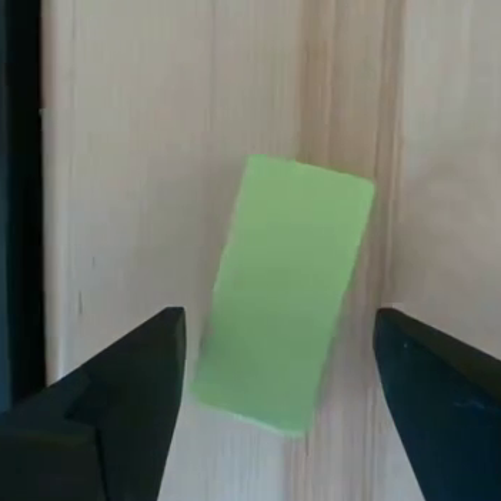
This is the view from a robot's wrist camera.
Edge to edge, how wide is the green block?
About 2.8 cm.
Determine the length of the green block.
About 5.8 cm.
